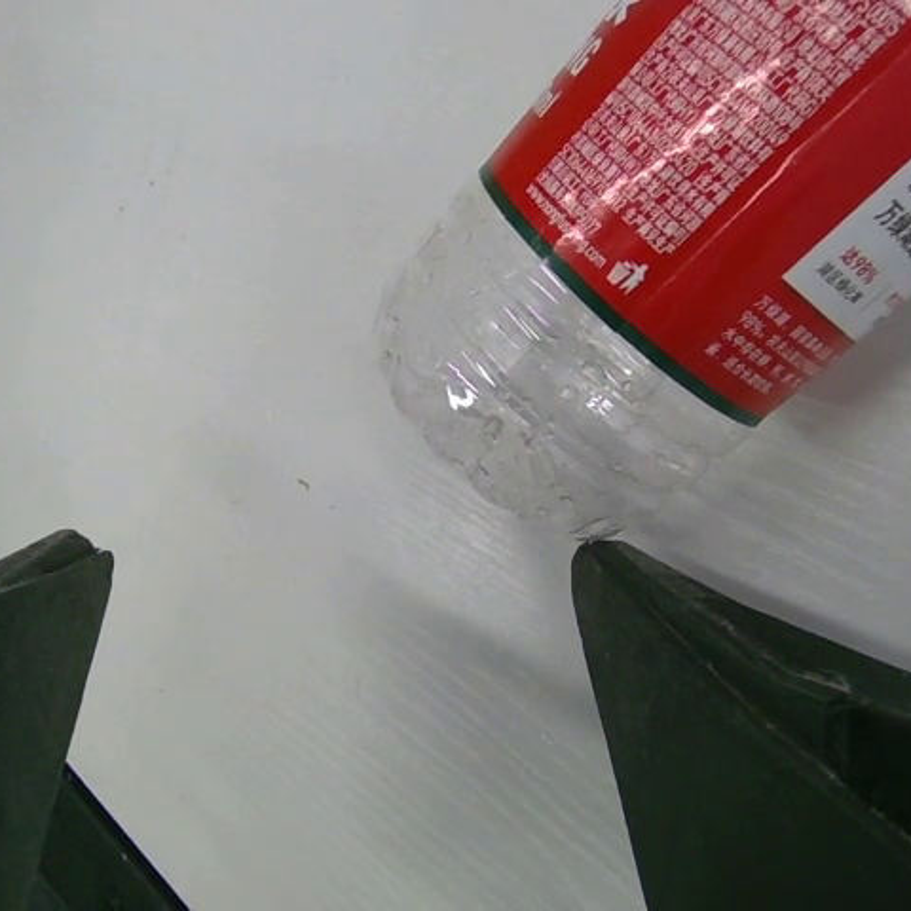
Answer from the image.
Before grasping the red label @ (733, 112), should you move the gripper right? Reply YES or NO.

YES

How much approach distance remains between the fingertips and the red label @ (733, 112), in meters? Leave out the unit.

0.016

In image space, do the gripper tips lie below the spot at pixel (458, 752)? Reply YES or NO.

NO

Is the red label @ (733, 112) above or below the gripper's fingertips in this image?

above

